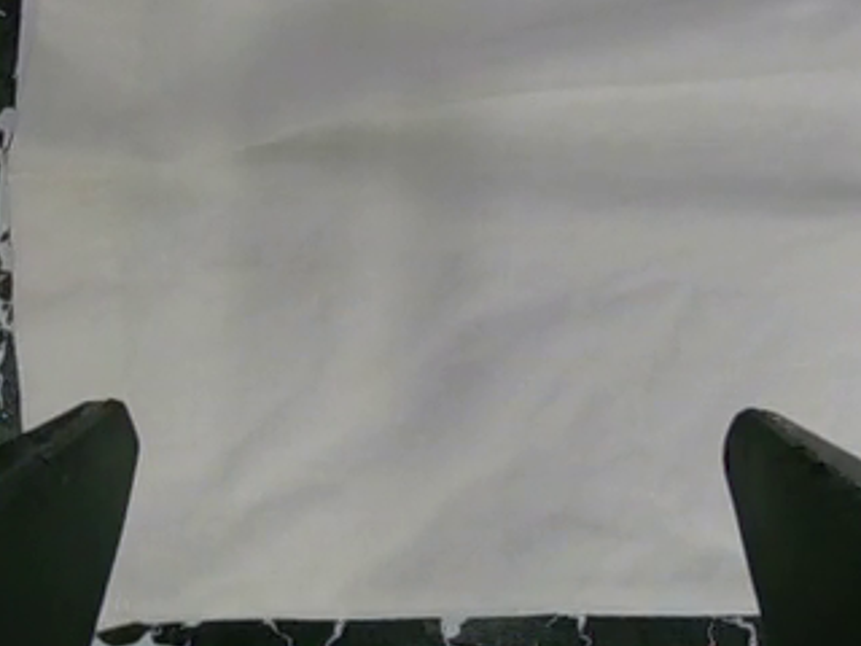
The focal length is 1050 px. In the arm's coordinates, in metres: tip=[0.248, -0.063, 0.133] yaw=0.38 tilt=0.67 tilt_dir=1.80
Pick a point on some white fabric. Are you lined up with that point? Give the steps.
White fabric: pixel (574, 52)
Where the gripper would land, going straight down: (378, 281)
Gap right in the picture: about 0.048 m
Gap up in the picture: about 0.058 m
Picture right, in the arm's axes = (cos(yaw), sin(yaw)) = (cos(0.38), sin(0.38)) = (0.929, 0.371)
Picture up, in the arm's axes = (-sin(yaw), cos(yaw)) = (-0.371, 0.929)
Move = gap right * picture right + gap up * picture up = 0.048 * (0.929, 0.371) + 0.058 * (-0.371, 0.929) = (0.023, 0.072) m
New position = tip + move = (0.248, -0.063) + (0.023, 0.072) = (0.271, 0.009) m
Distance to move = sqrt(0.023^2 + 0.072^2) = 0.076 m
Lined up (within 0.02 m)? 0.076 >= 0.02, so no
